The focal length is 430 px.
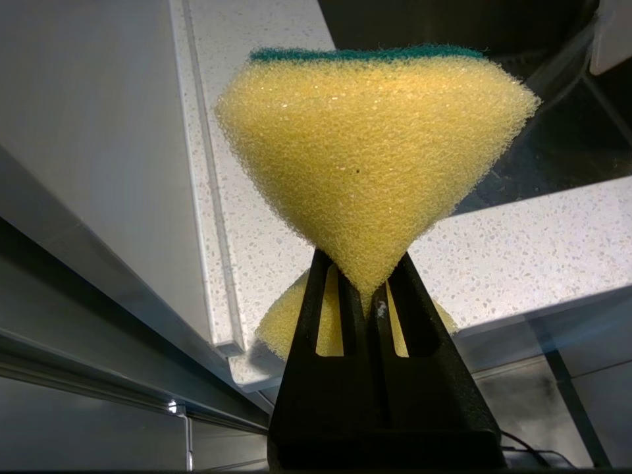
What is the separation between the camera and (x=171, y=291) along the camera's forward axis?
222mm

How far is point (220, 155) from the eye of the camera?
16.14 inches

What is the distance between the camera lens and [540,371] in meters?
1.14

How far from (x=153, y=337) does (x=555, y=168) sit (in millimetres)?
649

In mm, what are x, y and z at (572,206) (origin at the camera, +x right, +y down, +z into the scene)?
(233, -28, 384)

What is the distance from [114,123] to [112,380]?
0.468ft

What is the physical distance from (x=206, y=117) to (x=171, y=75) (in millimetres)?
58

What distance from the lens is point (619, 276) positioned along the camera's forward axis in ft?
1.16

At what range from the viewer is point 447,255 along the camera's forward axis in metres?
0.36

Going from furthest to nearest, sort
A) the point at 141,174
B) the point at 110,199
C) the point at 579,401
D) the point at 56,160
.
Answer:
the point at 579,401 → the point at 141,174 → the point at 110,199 → the point at 56,160

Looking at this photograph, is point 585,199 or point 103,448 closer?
point 103,448

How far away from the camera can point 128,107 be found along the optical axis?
0.22m

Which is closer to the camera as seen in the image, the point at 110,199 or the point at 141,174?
the point at 110,199

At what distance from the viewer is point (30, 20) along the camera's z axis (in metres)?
0.13

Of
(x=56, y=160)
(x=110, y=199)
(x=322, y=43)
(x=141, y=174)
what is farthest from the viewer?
(x=322, y=43)

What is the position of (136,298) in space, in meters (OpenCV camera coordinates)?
(-0.081, 0.028, 0.193)

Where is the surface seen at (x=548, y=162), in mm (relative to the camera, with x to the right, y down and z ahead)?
(373, -119, 681)

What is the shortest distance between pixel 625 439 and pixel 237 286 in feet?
3.29

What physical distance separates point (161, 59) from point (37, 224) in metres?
0.25

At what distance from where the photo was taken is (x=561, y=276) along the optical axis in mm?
355

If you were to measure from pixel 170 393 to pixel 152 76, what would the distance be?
0.22 m

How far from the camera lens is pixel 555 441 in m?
1.06

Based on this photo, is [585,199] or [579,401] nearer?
[585,199]
